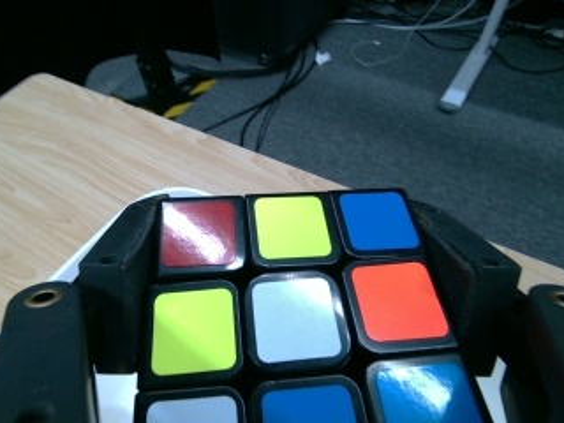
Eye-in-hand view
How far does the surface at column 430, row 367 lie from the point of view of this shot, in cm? ~7.3 cm
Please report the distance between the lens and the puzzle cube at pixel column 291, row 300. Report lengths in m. ~0.079 m
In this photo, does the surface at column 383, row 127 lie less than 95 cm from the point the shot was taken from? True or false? False
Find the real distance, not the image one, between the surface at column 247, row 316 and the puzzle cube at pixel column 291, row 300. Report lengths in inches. ~0.4 in
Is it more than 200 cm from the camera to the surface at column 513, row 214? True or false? False
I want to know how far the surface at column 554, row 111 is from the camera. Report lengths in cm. ~140.0 cm
